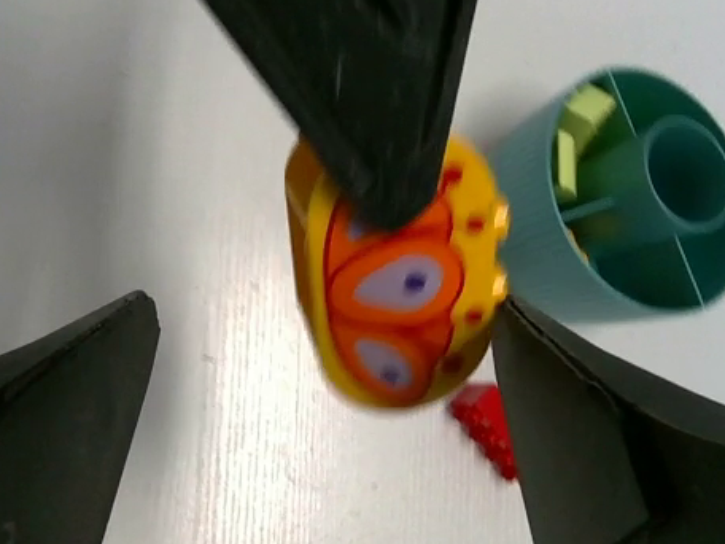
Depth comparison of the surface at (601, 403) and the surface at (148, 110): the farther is the surface at (148, 110).
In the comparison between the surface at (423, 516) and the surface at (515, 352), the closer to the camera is the surface at (515, 352).
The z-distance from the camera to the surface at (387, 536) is 14.4 in.
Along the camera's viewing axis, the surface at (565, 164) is 13.2 in out.
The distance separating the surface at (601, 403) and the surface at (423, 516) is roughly 12.3 in.
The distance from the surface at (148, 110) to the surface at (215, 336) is 5.4 in.
